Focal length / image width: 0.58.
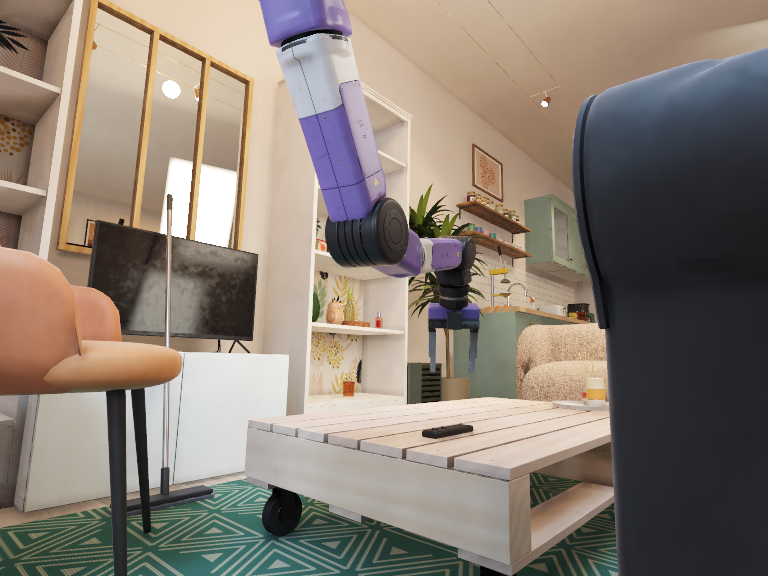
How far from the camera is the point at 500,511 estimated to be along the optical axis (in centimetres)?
73.4

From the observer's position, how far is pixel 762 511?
307mm

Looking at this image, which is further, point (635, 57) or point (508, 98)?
point (508, 98)

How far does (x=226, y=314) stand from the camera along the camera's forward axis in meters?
2.099

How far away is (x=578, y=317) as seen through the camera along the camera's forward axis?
528.4 cm

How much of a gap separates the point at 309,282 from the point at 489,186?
3015 millimetres

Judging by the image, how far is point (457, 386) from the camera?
322.0 cm

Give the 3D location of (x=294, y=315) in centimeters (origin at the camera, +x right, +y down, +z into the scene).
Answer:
(-46.5, 14.3, 237.7)

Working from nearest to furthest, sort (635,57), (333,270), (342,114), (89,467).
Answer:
(342,114) < (89,467) < (333,270) < (635,57)

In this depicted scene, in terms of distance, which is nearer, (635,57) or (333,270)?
(333,270)

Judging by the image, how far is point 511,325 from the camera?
12.030 feet

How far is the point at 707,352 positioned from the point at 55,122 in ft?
6.442

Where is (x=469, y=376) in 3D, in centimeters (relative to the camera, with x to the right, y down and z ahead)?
(72.1, 74.6, 385.7)

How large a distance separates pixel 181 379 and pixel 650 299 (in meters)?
1.662

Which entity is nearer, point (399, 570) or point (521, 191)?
point (399, 570)

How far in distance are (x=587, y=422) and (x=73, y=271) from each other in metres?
2.025

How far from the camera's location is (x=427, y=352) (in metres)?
3.710

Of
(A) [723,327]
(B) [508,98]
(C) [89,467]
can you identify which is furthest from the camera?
(B) [508,98]

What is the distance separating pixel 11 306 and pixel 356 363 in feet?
7.815

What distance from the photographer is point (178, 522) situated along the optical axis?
128.2 centimetres

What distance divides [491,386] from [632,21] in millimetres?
2947

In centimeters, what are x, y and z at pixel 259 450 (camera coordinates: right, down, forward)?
(-32.3, 42.1, 118.6)

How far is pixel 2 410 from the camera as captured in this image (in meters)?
1.553
